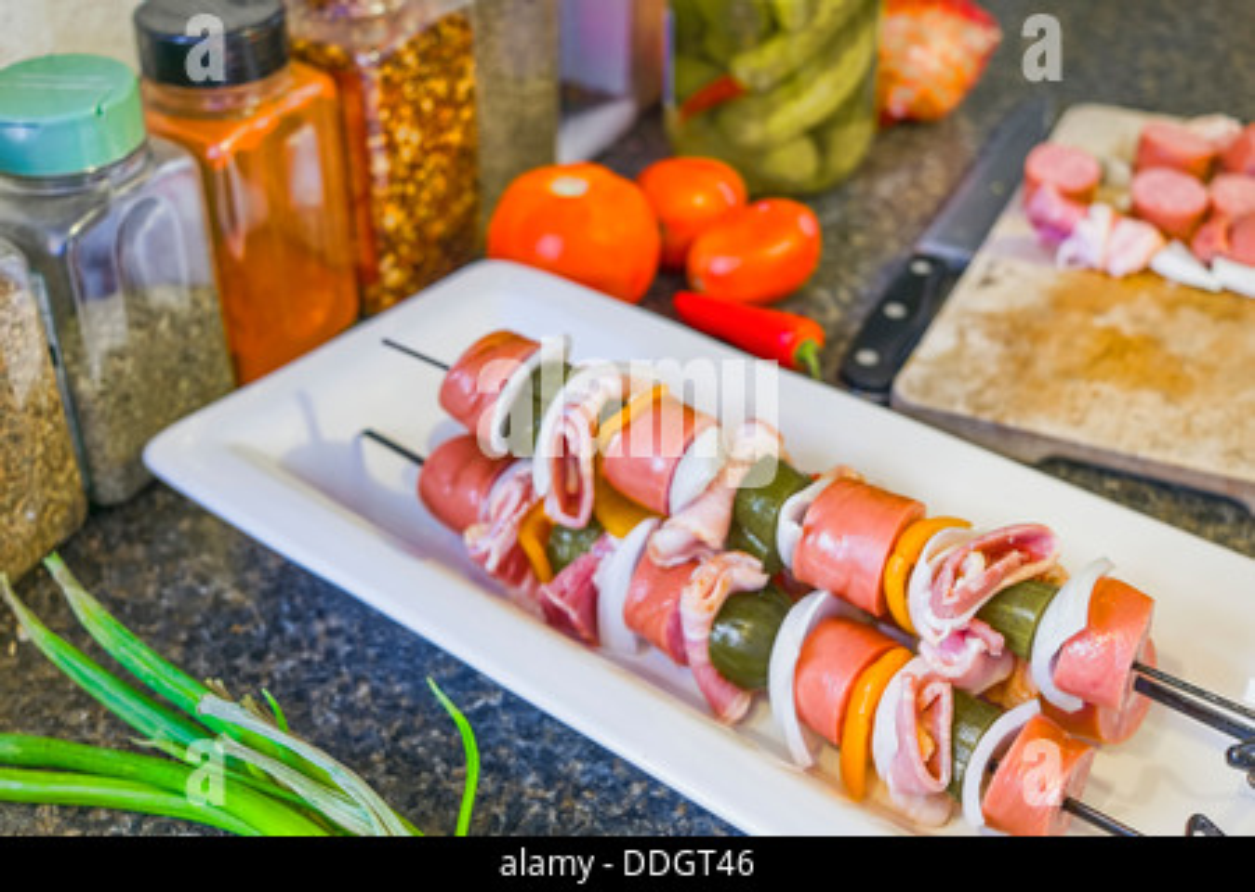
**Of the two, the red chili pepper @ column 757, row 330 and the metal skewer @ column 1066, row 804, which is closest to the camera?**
It looks like the metal skewer is nearer.

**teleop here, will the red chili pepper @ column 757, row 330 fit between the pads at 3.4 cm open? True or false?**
True.

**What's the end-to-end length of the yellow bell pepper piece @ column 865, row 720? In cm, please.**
Approximately 3.9 cm.

